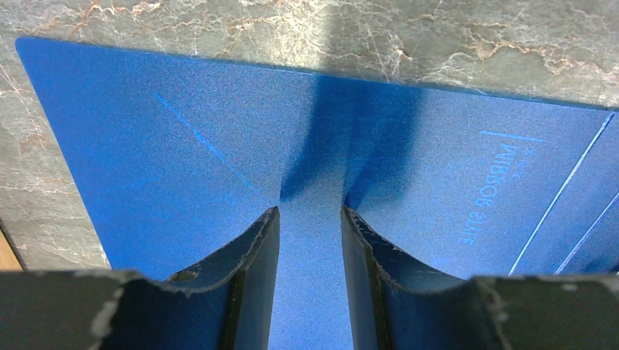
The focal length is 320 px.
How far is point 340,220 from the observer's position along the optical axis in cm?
15.6

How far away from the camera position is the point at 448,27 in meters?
0.103

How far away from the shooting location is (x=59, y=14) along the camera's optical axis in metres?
0.127

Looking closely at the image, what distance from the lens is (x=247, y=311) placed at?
0.237 feet

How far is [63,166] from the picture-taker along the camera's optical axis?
0.569 ft

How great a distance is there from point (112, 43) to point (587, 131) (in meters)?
0.185

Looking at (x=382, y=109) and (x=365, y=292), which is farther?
(x=382, y=109)

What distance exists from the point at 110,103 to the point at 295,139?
0.288 feet

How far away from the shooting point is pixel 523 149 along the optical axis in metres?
0.119

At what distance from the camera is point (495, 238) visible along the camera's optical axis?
14.3 cm

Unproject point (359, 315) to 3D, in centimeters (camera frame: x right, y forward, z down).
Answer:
(1.3, 9.1, 4.0)

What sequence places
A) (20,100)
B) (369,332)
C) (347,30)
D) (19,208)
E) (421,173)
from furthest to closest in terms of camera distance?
(19,208) > (20,100) > (421,173) > (347,30) > (369,332)

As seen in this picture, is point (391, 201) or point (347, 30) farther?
point (391, 201)

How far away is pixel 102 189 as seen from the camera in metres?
0.177

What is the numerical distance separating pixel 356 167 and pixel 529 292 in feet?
0.350

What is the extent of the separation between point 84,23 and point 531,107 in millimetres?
175

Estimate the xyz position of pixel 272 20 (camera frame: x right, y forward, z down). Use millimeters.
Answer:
(-15, 112, -56)

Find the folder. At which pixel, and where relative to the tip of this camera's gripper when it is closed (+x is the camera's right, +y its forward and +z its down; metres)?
(182,160), offset (-0.063, 0.005, -0.026)
